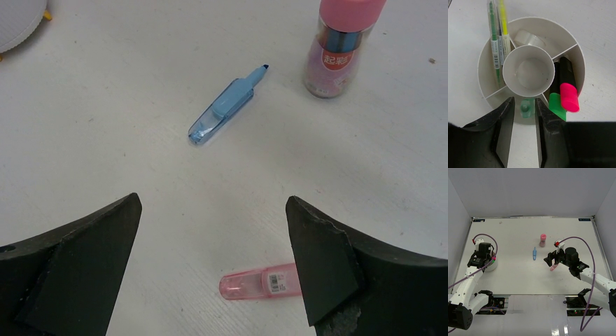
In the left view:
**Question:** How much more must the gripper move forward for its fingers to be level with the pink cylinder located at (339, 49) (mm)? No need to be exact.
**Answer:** Depth-wise, along the approach, the pink cylinder located at (339, 49) lies in front of the fingers by 131 mm.

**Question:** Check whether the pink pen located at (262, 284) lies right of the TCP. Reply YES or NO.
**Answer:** YES

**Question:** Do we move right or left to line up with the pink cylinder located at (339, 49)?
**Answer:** From the hand's current position, the pink cylinder located at (339, 49) is to the right.

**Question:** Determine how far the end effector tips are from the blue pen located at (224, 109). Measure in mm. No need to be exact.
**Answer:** The gap between the jaw tips and the blue pen located at (224, 109) is about 157 mm.

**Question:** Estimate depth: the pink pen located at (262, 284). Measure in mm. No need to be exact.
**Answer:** From where the picture was taken, the pink pen located at (262, 284) is about 232 mm away.

